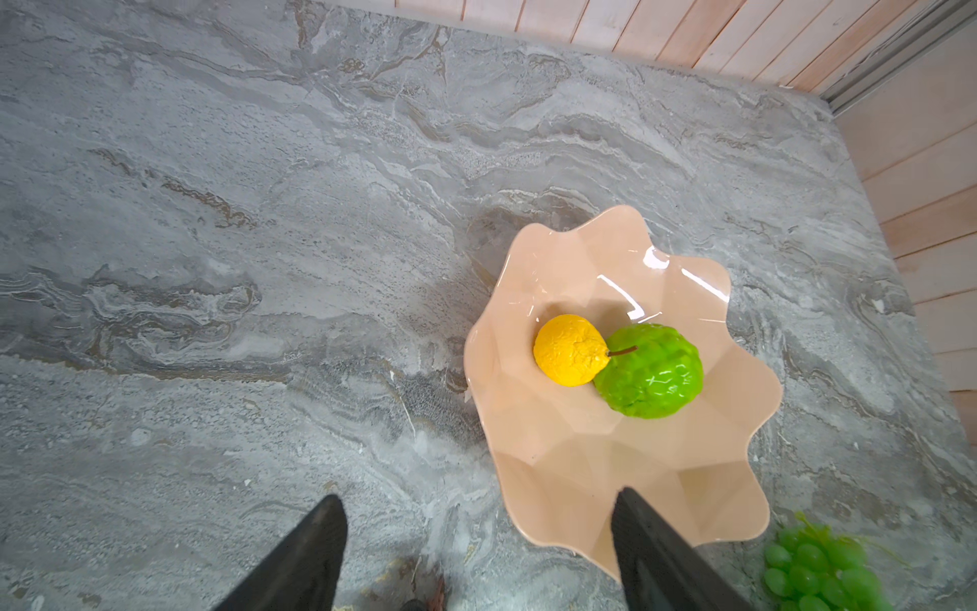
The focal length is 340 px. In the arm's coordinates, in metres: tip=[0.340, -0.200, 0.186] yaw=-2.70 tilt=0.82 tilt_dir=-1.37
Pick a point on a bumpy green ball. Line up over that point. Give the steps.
Bumpy green ball: at (649, 380)
Spot straight below the gripper: (418, 467)
Gap right in the picture ≈ 0.154 m
Gap up in the picture ≈ 0.053 m
Picture right, in the arm's axes = (cos(yaw), sin(yaw)) = (cos(-2.70), sin(-2.70)) = (-0.904, -0.427)
Picture up, in the arm's axes = (-sin(yaw), cos(yaw)) = (0.427, -0.904)
Move = gap right * picture right + gap up * picture up = 0.154 * (-0.904, -0.427) + 0.053 * (0.427, -0.904) = (-0.117, -0.114) m
Target = tip + move = (0.340, -0.200) + (-0.117, -0.114) = (0.223, -0.314) m
Distance to move = sqrt((-0.117)^2 + (-0.114)^2) = 0.163 m
Lined up already (within 0.02 m)? 0.163 >= 0.02, so no
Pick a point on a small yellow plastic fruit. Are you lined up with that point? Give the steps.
Small yellow plastic fruit: at (568, 349)
Spot straight below the gripper: (418, 467)
Gap right in the picture ≈ 0.099 m
Gap up in the picture ≈ 0.075 m
Picture right, in the arm's axes = (cos(yaw), sin(yaw)) = (cos(-2.70), sin(-2.70)) = (-0.904, -0.427)
Picture up, in the arm's axes = (-sin(yaw), cos(yaw)) = (0.427, -0.904)
Move = gap right * picture right + gap up * picture up = 0.099 * (-0.904, -0.427) + 0.075 * (0.427, -0.904) = (-0.057, -0.110) m
Target = tip + move = (0.340, -0.200) + (-0.057, -0.110) = (0.283, -0.310) m
Distance to move = sqrt((-0.057)^2 + (-0.110)^2) = 0.124 m
Lined up (within 0.02 m)? 0.124 >= 0.02, so no
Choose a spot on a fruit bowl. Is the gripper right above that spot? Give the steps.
Fruit bowl: at (571, 450)
Spot straight below the gripper: (418, 467)
Gap right in the picture ≈ 0.119 m
Gap up in the picture ≈ 0.009 m
Picture right, in the arm's axes = (cos(yaw), sin(yaw)) = (cos(-2.70), sin(-2.70)) = (-0.904, -0.427)
Picture up, in the arm's axes = (-sin(yaw), cos(yaw)) = (0.427, -0.904)
Move = gap right * picture right + gap up * picture up = 0.119 * (-0.904, -0.427) + 0.009 * (0.427, -0.904) = (-0.104, -0.059) m
Target = tip + move = (0.340, -0.200) + (-0.104, -0.059) = (0.236, -0.259) m
Distance to move = sqrt((-0.104)^2 + (-0.059)^2) = 0.120 m
Lined up (within 0.02 m)? 0.120 >= 0.02, so no
